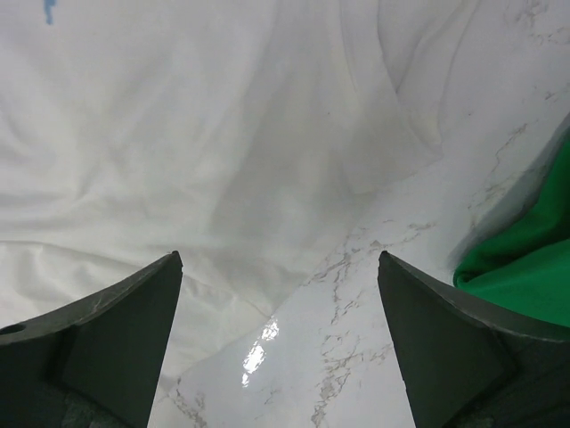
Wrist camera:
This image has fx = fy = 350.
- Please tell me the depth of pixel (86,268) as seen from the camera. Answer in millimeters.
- 193 mm.
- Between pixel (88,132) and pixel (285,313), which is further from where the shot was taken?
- Pixel (285,313).
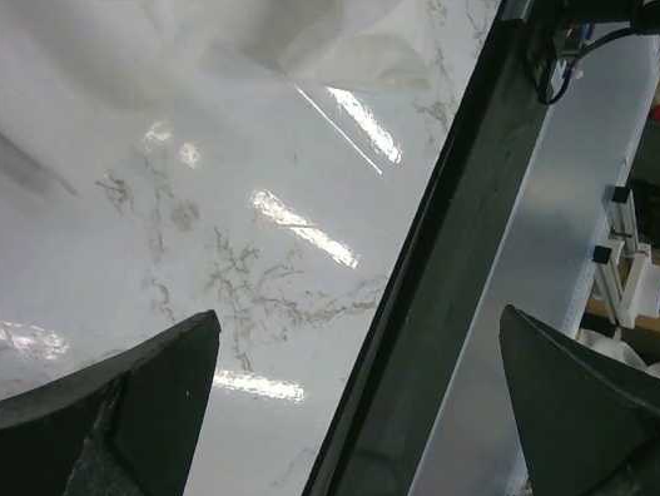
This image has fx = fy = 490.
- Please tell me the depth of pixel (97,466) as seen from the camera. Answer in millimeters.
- 84 mm.
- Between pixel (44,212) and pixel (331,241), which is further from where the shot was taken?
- Pixel (331,241).
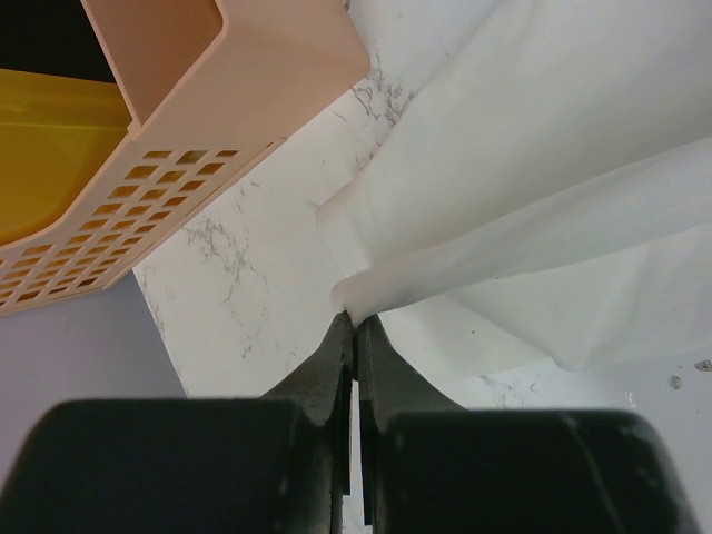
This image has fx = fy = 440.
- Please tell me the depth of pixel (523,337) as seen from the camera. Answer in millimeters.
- 192 mm.
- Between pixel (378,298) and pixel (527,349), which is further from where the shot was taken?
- Pixel (527,349).
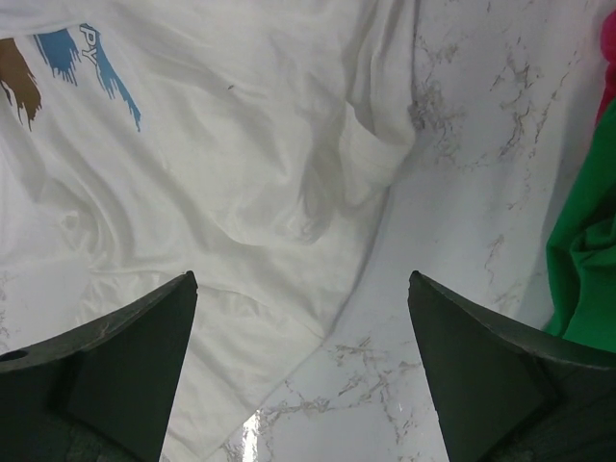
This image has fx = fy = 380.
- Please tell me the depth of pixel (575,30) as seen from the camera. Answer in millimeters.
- 172 mm.
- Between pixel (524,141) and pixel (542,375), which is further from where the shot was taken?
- Pixel (524,141).
